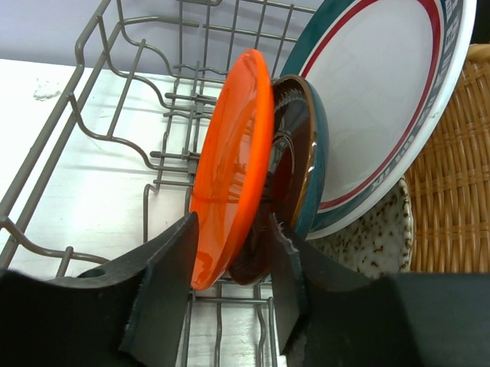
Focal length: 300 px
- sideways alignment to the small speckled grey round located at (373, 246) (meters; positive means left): -0.08
